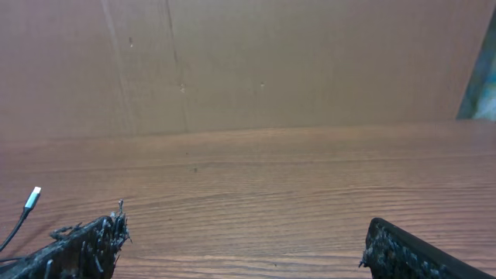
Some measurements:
Along the gripper's pointing direction, the silver-tipped plug @ (32, 199) lies ahead of the fingertips by 203 millimetres.
With the gripper as reference, the silver-tipped plug @ (32, 199) sits to the left.
